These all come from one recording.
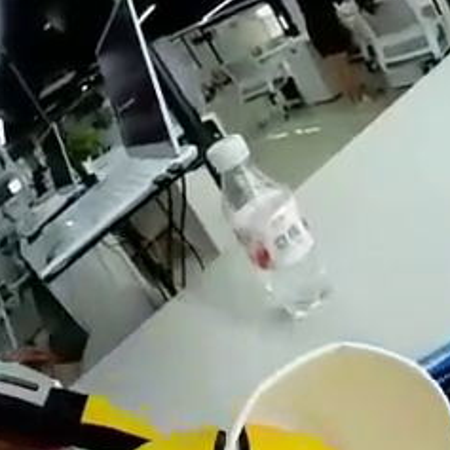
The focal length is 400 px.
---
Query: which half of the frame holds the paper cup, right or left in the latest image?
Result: right
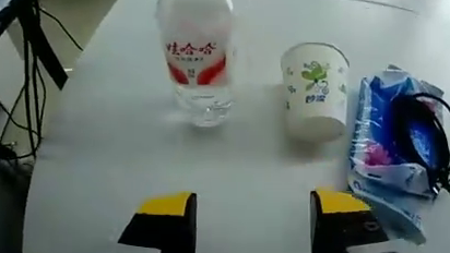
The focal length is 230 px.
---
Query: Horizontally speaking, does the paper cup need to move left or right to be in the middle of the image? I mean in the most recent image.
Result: left
